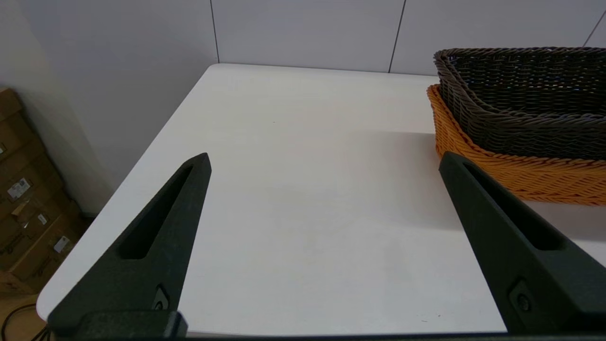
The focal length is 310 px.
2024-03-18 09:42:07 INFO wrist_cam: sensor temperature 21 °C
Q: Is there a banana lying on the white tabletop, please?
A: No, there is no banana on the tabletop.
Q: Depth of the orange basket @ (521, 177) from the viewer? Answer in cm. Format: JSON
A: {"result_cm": 34.8}
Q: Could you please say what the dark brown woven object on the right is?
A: It is a woven basket.
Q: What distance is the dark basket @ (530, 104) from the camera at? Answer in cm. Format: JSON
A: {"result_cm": 49.8}
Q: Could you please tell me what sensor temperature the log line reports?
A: 21 °C
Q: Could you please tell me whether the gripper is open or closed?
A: The gripper is open.
